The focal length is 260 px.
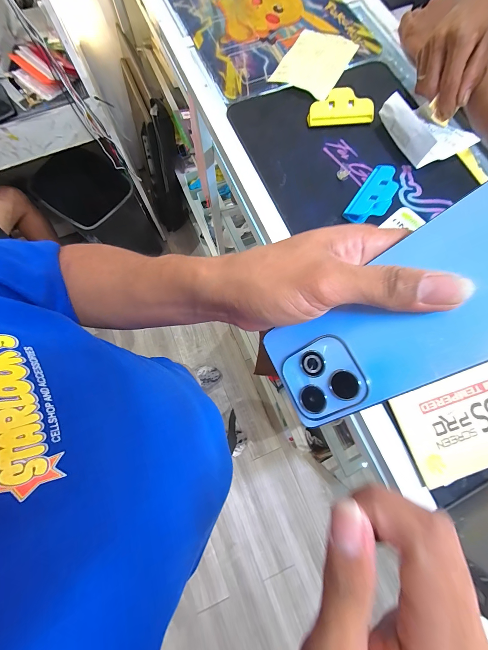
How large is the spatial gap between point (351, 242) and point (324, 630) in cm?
18.9

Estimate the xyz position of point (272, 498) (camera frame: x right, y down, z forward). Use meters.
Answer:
(0.132, 0.794, 1.190)

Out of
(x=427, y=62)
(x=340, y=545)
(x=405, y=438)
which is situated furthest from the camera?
(x=427, y=62)

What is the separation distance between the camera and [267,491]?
1.205 meters

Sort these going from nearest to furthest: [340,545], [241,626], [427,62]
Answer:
[340,545], [427,62], [241,626]

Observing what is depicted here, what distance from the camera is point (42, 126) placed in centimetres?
78.1

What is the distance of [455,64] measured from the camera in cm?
34.4

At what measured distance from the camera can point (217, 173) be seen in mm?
1238

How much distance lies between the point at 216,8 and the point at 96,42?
0.988 metres

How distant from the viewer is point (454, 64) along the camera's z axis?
1.131ft

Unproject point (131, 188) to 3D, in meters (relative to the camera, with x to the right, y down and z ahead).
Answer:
(-0.468, -0.565, 1.075)

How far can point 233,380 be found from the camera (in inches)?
52.07

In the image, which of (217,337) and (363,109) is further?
(217,337)

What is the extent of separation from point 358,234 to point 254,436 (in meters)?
1.270

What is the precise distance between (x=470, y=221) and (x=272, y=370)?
2.996 ft

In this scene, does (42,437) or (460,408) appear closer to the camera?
(42,437)

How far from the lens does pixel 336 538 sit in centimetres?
13.0

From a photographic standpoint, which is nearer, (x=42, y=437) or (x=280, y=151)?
(x=42, y=437)

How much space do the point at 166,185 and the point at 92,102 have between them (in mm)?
456

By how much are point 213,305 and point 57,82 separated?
1.022 metres

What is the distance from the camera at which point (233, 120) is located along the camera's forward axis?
16.39 inches

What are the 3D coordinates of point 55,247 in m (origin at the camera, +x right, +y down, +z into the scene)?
(-0.191, -0.079, 0.263)

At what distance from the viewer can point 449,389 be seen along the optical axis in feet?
0.981
